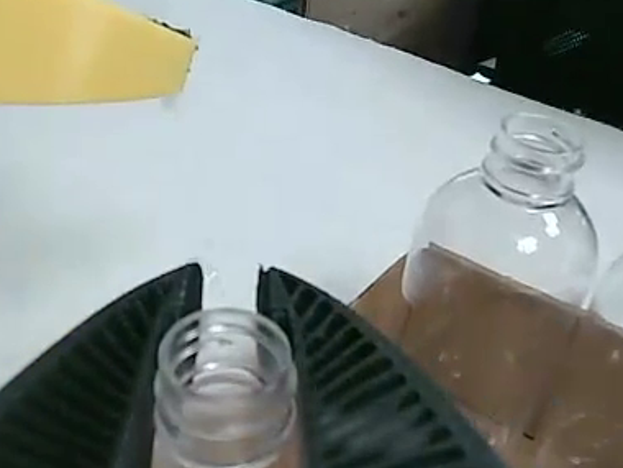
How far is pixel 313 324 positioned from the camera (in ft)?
0.381

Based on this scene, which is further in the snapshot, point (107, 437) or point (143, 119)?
point (143, 119)

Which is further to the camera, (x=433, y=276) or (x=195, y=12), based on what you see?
(x=195, y=12)

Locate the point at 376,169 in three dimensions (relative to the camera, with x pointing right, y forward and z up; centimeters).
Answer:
(3.4, 40.3, 3.4)

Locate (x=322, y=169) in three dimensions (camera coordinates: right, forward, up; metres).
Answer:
(0.006, 0.397, 0.034)

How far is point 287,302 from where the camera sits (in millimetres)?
122

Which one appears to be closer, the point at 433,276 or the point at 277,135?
the point at 433,276

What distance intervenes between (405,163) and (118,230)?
0.164 m

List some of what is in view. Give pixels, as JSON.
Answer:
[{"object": "clear bottle", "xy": [225, 404]}]

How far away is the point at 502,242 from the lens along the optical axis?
0.655ft

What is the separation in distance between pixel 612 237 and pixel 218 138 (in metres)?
0.205

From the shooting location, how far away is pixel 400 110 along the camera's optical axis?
46.3 centimetres

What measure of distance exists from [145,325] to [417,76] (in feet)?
1.387

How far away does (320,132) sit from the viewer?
0.430m

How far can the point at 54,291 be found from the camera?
0.299 metres

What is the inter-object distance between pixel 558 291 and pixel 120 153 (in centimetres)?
25.3

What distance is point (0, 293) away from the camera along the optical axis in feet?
0.963

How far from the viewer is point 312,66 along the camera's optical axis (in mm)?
503
